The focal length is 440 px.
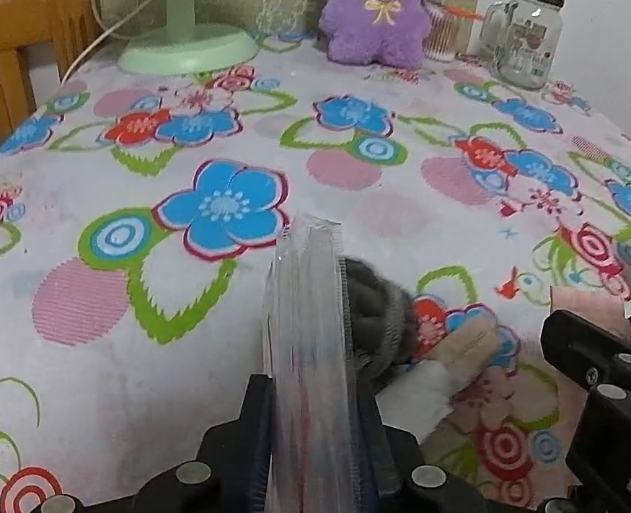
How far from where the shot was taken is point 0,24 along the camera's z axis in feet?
1.538

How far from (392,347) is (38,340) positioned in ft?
0.546

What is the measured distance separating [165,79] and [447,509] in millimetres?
471

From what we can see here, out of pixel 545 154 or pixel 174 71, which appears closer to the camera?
pixel 545 154

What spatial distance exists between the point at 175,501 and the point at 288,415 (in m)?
0.039

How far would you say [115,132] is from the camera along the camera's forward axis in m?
0.339

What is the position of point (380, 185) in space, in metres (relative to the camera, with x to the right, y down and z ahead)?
(0.045, -0.049, 0.302)

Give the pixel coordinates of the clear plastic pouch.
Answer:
(309, 349)

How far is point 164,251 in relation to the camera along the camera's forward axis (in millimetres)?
238

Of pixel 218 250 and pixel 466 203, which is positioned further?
pixel 466 203

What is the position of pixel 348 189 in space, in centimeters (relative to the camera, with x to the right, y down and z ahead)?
(2.2, -4.5, 29.6)

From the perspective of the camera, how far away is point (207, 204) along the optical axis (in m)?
0.271

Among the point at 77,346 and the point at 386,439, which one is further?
the point at 77,346

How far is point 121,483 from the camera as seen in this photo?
14.3cm

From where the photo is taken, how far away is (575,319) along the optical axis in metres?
0.125

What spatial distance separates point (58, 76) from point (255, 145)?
44.2 centimetres

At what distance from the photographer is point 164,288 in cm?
21.8

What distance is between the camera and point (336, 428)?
0.316ft
